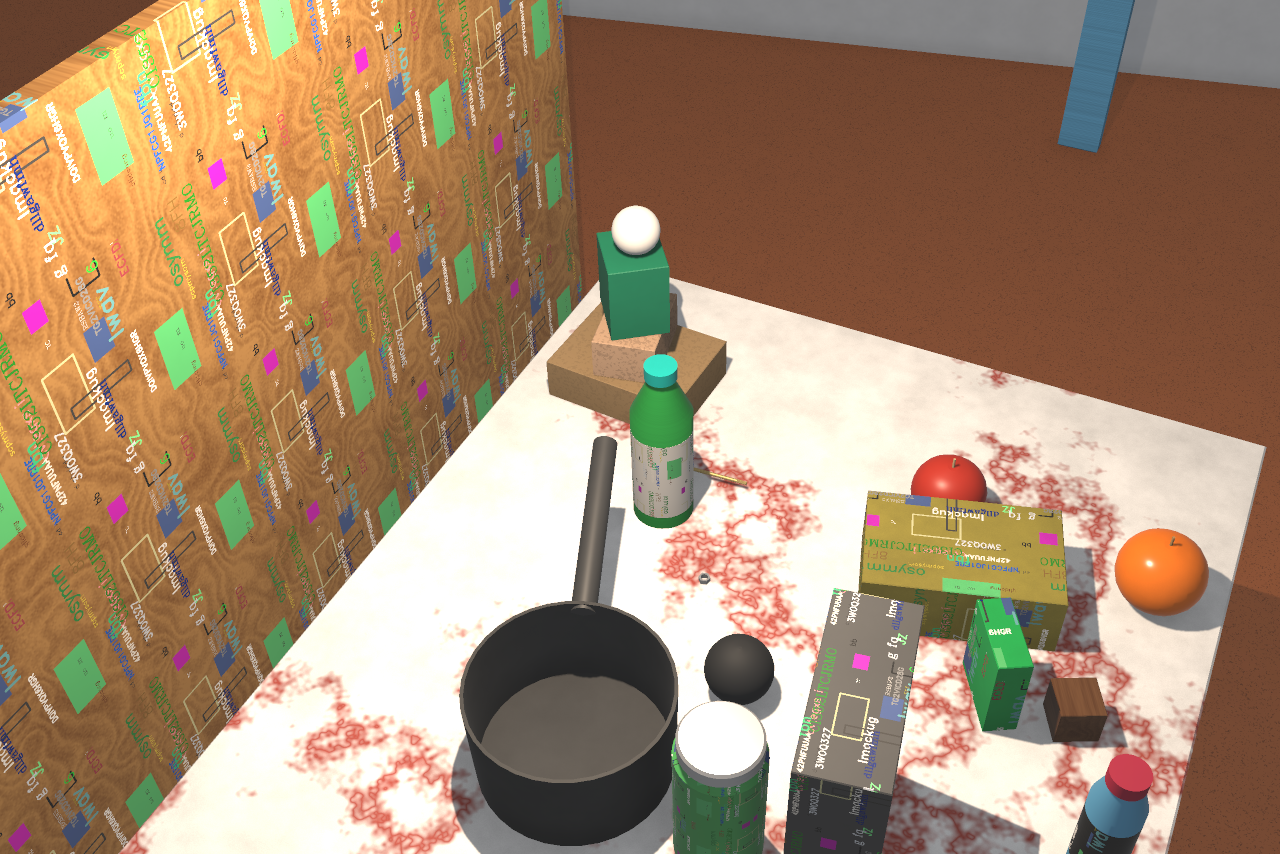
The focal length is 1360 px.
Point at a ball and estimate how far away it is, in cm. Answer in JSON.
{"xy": [635, 230], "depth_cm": 128.8}
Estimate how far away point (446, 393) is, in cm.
144.3
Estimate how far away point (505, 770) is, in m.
1.006
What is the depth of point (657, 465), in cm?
124.0
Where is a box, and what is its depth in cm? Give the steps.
Location: (966, 562)
Edges: (860, 560), (1066, 581)
Apparent size = sqrt((1066 - 860)**2 + (581 - 560)**2) = 207 px
True size ~ 17.4 cm
Distance from the camera = focal length * true size / apparent size = 1360 * 17.4 / 207 = 114.3 cm
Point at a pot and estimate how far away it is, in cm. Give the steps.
Location: (573, 704)
Edges: (463, 674), (649, 627)
Apparent size = sqrt((649 - 463)**2 + (674 - 627)**2) = 192 px
True size ~ 15.3 cm
Distance from the camera = focal length * true size / apparent size = 1360 * 15.3 / 192 = 108.4 cm
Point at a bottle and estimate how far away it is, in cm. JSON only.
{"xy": [1114, 809], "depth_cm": 95.9}
